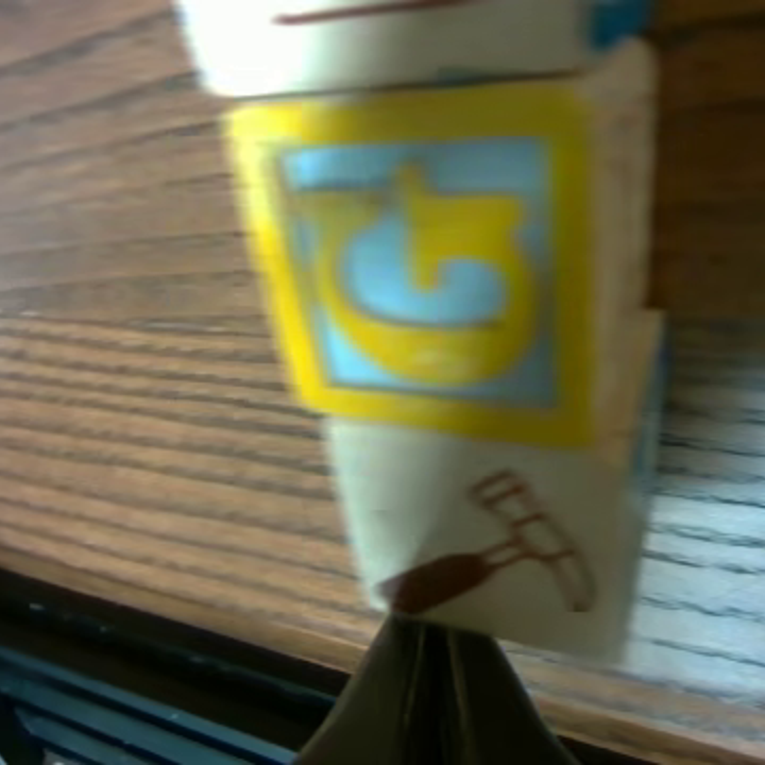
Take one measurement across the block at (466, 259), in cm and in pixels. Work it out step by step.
True size ≈ 3.0 cm
Opposite edges: (439, 89), (496, 439)
Size in the image = sqrt((496 - 439)^2 + (439 - 89)^2) = 355 px
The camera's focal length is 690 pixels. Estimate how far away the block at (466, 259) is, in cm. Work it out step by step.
Distance from the camera = focal length * true size / size in the image = 690 * 3.0 / 355 = 5.8 cm
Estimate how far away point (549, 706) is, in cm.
13.2
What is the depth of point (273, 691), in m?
0.156
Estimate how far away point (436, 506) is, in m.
0.070
